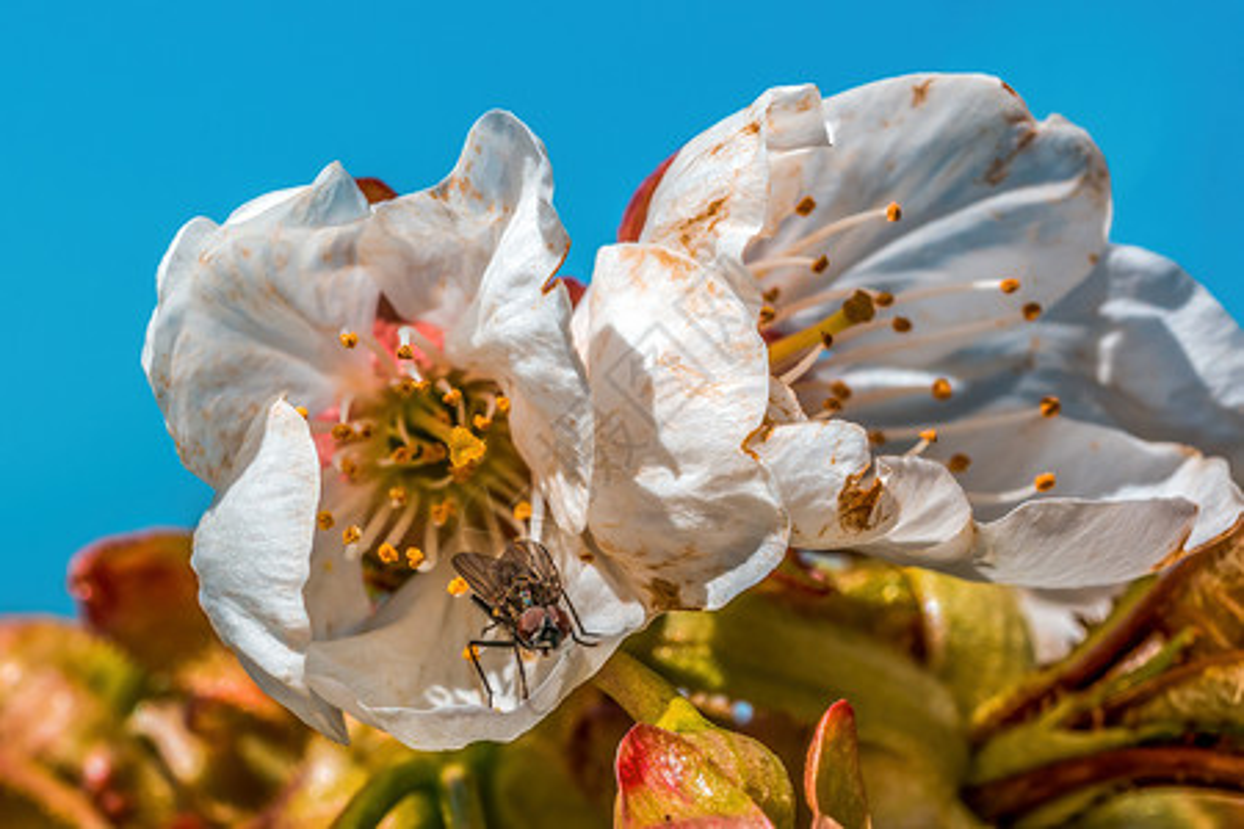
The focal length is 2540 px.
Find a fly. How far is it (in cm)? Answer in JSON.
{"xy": [521, 603], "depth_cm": 11.5}
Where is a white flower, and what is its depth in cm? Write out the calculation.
Location: (416, 446)
Edges: (250, 208), (576, 683)
Size in pixels = √((576 - 250)² + (683 - 208)²) = 576 px
Real size ≈ 2.6 cm
Distance from the camera = focal length · real size / size in pixels = 2540 · 2.6 / 576 = 11.5 cm
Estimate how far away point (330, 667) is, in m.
0.114
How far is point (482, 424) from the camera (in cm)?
12.1
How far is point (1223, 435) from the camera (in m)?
0.136
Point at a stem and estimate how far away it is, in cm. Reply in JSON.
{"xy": [648, 694], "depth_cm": 11.4}
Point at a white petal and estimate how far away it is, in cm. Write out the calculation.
Location: (498, 294)
Edges: (471, 134), (581, 526)
Size in pixels = √((581 - 471)² + (526 - 134)²) = 407 px
Real size ≈ 1.8 cm
Distance from the camera = focal length · real size / size in pixels = 2540 · 1.8 / 407 = 11.2 cm
